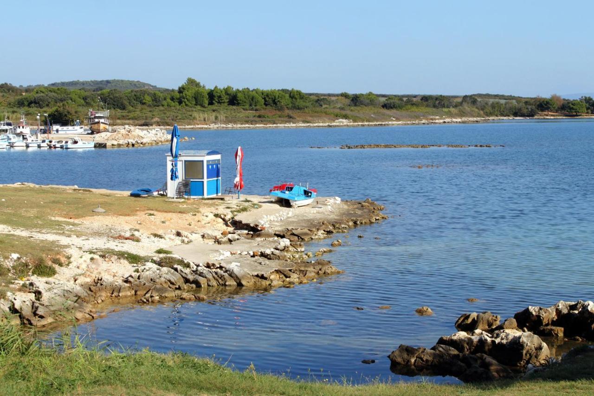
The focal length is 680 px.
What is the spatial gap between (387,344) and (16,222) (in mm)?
15636

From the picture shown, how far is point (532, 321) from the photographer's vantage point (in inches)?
763

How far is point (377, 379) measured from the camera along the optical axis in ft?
51.1

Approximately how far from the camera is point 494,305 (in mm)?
22328

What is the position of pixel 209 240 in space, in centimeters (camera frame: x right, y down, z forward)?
(-387, 187, 3023)

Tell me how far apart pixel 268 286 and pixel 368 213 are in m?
17.1

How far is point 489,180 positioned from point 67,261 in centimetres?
4613

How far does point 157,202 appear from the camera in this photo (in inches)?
1380

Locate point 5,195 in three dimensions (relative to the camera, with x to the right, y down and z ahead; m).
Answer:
(-13.86, -0.13, 32.53)

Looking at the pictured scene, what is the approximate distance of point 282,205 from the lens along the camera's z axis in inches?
1551

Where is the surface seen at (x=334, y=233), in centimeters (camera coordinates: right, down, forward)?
(196, 183, 3550)

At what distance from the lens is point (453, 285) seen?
82.0ft

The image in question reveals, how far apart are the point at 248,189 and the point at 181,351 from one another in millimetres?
36694

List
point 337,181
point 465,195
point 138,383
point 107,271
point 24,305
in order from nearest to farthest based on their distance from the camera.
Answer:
point 138,383 → point 24,305 → point 107,271 → point 465,195 → point 337,181

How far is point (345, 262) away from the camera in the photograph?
2880cm

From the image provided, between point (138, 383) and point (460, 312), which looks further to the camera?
point (460, 312)

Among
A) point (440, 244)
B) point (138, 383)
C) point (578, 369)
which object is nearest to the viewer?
point (138, 383)

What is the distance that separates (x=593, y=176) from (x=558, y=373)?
185ft

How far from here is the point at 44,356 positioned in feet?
42.6

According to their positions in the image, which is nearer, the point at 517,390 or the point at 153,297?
the point at 517,390

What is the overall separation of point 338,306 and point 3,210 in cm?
1508

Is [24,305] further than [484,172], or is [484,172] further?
[484,172]

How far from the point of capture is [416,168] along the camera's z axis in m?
73.3
